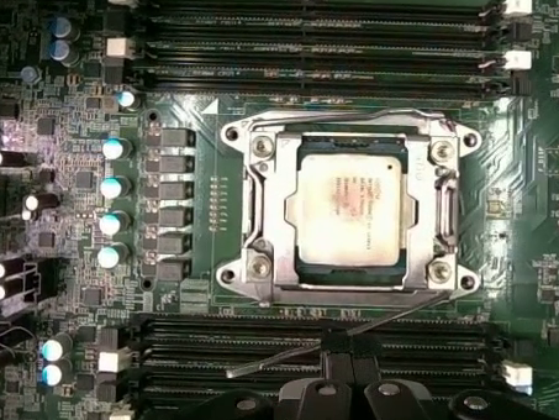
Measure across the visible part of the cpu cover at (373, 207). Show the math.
Physical span: about 8.3 cm
Edges: (244, 206), (458, 208)
Span in the image = sqrt((458 - 244)^2 + (208 - 206)^2) = 214 px
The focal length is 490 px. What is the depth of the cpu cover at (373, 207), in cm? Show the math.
Depth = focal length * physical span / span in the image = 490 * 8.3 / 214 = 19.0 cm
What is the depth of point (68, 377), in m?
0.188
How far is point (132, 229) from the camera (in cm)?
19.3
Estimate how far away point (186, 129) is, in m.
0.189
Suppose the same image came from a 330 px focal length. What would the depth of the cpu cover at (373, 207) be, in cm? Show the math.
Depth = focal length * physical span / span in the image = 330 * 8.3 / 214 = 12.8 cm
